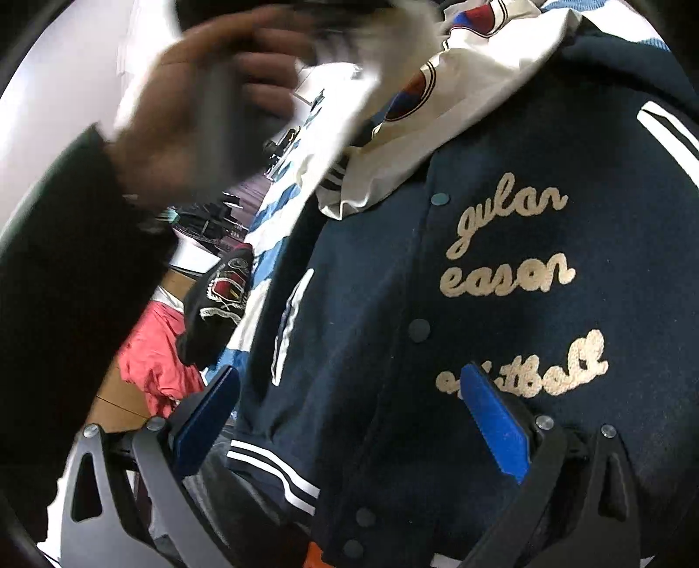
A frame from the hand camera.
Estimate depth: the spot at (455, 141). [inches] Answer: 7.6 inches
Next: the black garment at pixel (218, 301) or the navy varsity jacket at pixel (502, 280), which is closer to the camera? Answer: The navy varsity jacket
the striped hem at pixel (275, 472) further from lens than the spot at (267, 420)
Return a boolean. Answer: False
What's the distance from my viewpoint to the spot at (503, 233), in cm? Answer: 13.4 centimetres
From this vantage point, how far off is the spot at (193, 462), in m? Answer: 0.064 metres
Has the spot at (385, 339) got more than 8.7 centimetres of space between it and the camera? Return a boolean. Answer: True
